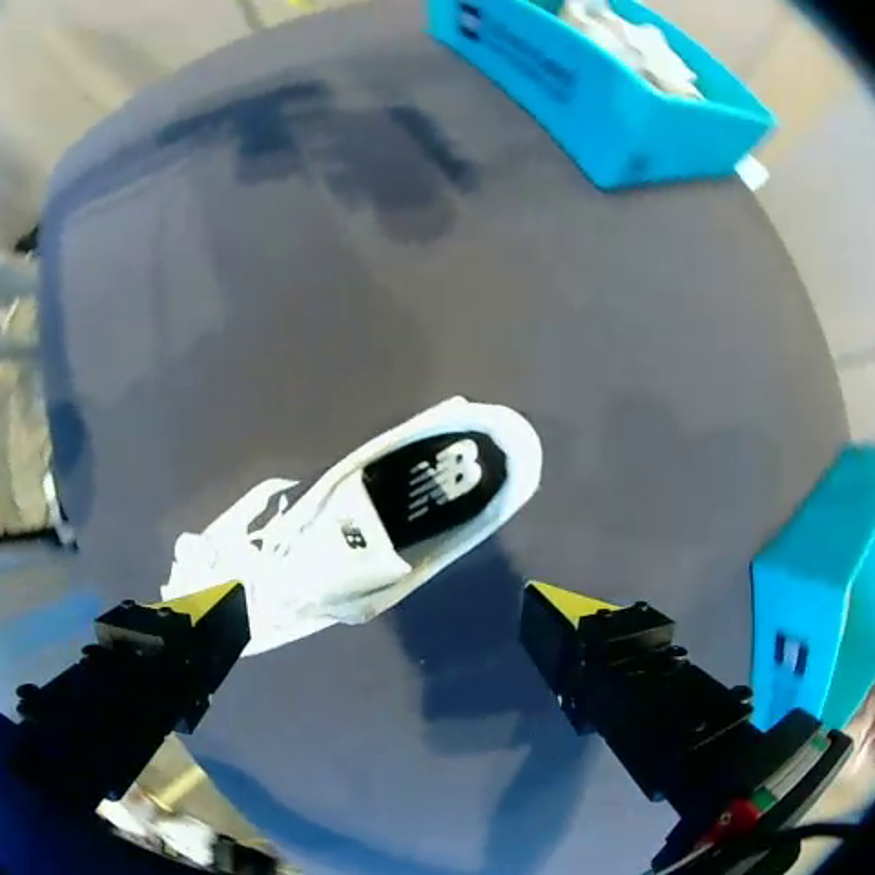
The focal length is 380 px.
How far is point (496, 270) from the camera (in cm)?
28.0
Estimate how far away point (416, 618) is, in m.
0.277
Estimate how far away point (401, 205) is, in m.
0.287
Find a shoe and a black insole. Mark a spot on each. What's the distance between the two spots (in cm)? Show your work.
Shoe: pixel (327, 551), depth ≈ 18.3 cm
Black insole: pixel (427, 487), depth ≈ 23.8 cm
Gap in the image plane ≈ 6.1 cm
Depth gap = 23.8 − 18.3 = 5.5 cm
Total distance = √(gap in the image plane² + depth gap²) = √(6.1² + 5.5²) = 8.2 cm
